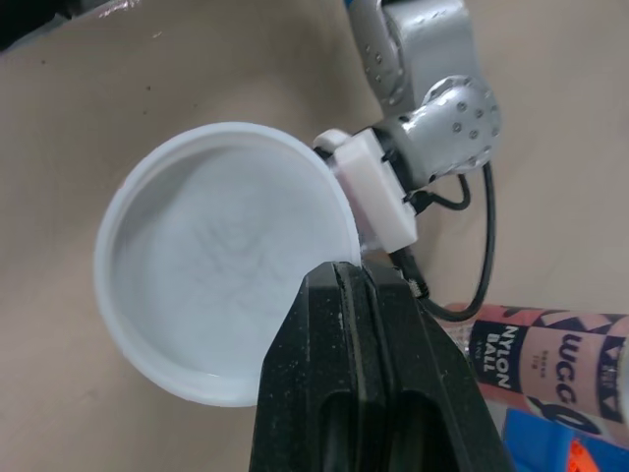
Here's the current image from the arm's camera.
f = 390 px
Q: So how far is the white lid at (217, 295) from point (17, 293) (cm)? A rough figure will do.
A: It comes to 15 cm.
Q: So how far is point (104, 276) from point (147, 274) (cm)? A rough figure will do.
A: It comes to 1 cm.
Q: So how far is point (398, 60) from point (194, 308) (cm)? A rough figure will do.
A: It comes to 17 cm.
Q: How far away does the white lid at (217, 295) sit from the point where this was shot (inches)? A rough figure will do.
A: The depth is 4 in.
